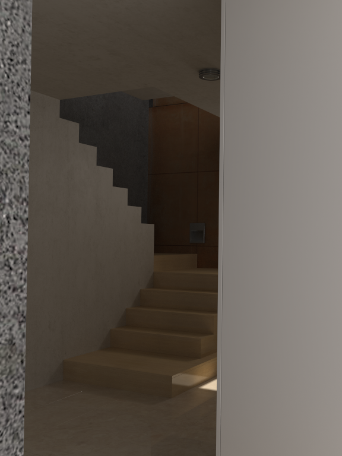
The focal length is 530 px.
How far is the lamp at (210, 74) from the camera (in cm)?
385.0
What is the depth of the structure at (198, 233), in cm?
692.4
